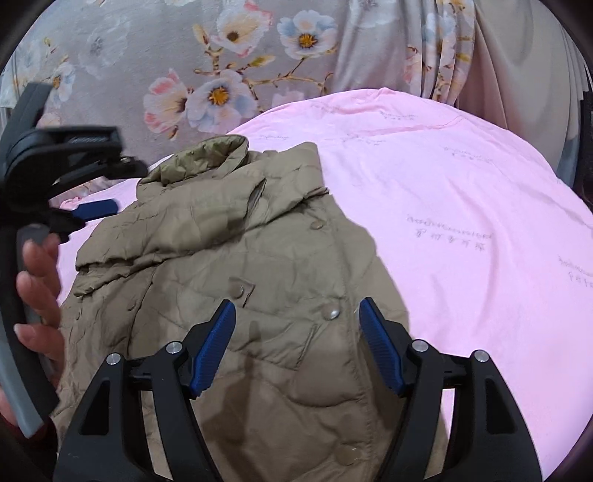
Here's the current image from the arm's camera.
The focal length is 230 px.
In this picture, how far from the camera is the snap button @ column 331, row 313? Roughly 148 millimetres.
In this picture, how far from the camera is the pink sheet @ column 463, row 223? Roughly 201 millimetres.
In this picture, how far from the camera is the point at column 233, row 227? Roughly 231 millimetres.
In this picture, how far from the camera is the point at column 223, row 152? Roughly 422 millimetres.
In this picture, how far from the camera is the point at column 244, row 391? Roughly 114 millimetres.
